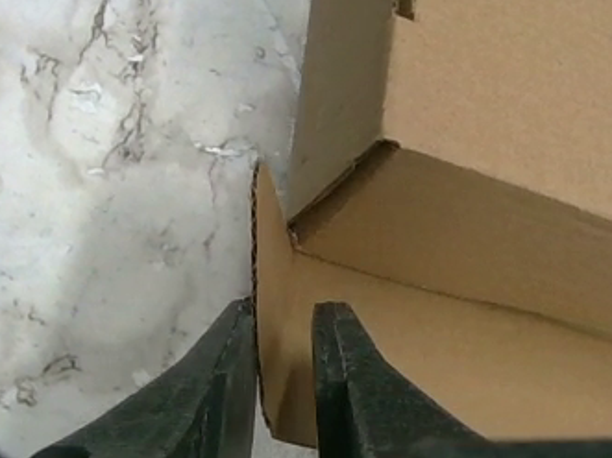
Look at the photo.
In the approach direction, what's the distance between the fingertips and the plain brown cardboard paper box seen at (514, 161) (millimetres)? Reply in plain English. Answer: Close to 21 mm.
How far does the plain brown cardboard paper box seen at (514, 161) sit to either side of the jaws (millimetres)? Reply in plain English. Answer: Maybe 46 mm to the right.
